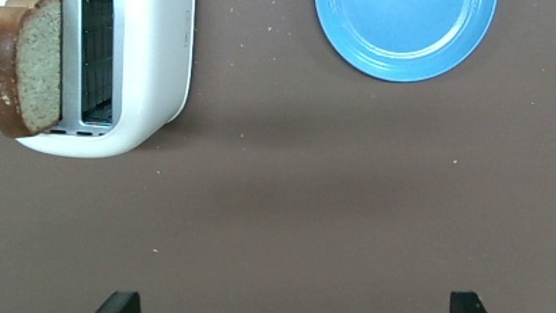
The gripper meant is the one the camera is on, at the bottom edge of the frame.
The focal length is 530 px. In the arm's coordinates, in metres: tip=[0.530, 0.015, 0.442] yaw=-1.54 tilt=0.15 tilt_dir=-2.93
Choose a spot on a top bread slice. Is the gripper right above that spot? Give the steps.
Top bread slice: at (23, 31)
Spot straight below the gripper: (310, 68)
Gap right in the image ≈ -0.197 m
Gap up in the image ≈ 0.068 m
Image right, in the arm's axes = (cos(yaw), sin(yaw)) = (cos(-1.54), sin(-1.54)) = (0.031, -1.000)
Image up, in the arm's axes = (-sin(yaw), cos(yaw)) = (1.000, 0.031)
Move = gap right × image right + gap up × image up = -0.197 × (0.031, -1.000) + 0.068 × (1.000, 0.031) = (0.062, 0.199) m
Target = tip + move = (0.530, 0.015) + (0.062, 0.199) = (0.592, 0.214) m
Distance to move = √(0.062² + 0.199²) = 0.208 m
Lined up (within 0.02 m)? 0.208 ≥ 0.02, so no
